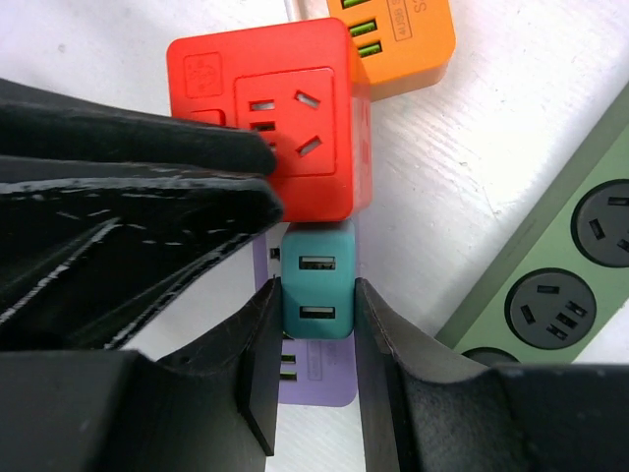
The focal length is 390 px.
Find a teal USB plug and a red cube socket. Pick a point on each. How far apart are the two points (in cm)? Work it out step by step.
Teal USB plug: at (317, 253), depth ≈ 13.3 cm
Red cube socket: at (289, 83), depth ≈ 11.5 cm
Difference in the image plane ≈ 5.2 cm
Depth difference = 13.3 − 11.5 = 1.8 cm
Straight-line distance = √(difference in the image plane² + depth difference²) = √(5.2² + 1.8²) = 5.5 cm
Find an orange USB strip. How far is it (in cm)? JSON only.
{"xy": [405, 39], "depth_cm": 16.2}
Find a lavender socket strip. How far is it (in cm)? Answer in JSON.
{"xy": [324, 366], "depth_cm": 18.3}
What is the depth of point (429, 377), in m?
0.06
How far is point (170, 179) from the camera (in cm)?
8.3
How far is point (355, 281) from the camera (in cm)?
13.9
